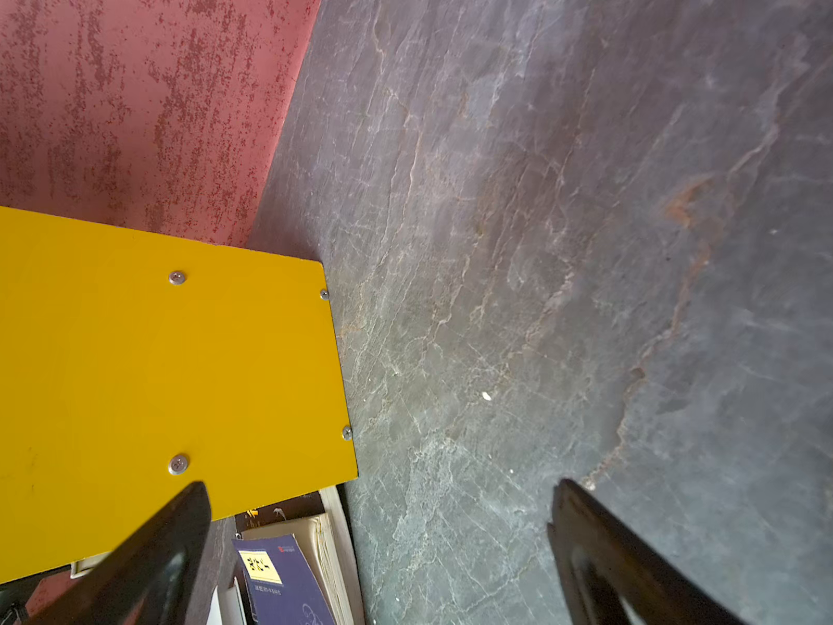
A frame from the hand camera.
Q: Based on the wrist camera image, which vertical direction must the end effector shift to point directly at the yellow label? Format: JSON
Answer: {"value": "down"}
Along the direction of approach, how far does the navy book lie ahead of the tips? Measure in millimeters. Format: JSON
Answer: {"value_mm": 112}
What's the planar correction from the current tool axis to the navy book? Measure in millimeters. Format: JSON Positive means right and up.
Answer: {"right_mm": -79, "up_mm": -276}
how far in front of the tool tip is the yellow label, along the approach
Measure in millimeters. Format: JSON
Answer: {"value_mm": 142}
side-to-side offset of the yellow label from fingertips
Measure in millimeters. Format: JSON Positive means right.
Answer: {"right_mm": -114}
